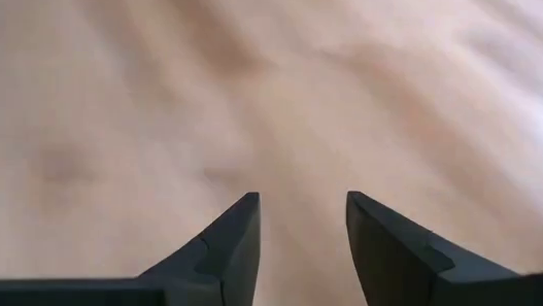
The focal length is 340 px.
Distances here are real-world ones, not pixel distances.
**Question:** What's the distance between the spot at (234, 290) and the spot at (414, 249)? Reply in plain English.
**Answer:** Straight-line distance, the spot at (234, 290) to the spot at (414, 249): 3.7 cm.

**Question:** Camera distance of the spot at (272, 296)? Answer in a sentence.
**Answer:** From the viewpoint of this photo, the spot at (272, 296) is 18.2 cm away.

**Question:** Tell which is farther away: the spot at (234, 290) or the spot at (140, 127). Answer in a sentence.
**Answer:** For the spot at (234, 290) versus the spot at (140, 127), the deeper object is the spot at (140, 127).

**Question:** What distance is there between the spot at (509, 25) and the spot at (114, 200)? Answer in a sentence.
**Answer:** A string stretched from the spot at (509, 25) to the spot at (114, 200) would measure 31.3 cm.

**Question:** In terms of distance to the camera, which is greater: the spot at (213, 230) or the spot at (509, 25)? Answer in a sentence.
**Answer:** Measured from the camera, the farther of the spot at (213, 230) and the spot at (509, 25) is the spot at (509, 25).

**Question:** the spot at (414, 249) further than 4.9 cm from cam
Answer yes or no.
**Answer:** Yes.

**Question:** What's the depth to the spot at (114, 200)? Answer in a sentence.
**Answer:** The camera sees the spot at (114, 200) at a depth of 21.3 cm.

